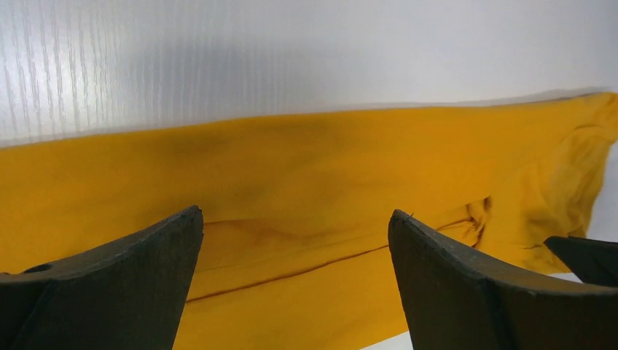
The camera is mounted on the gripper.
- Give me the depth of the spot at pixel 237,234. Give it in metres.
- I'd estimate 0.213 m.
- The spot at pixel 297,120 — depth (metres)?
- I'd say 0.211 m.
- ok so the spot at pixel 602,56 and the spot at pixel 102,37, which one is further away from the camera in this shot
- The spot at pixel 602,56 is the more distant one.
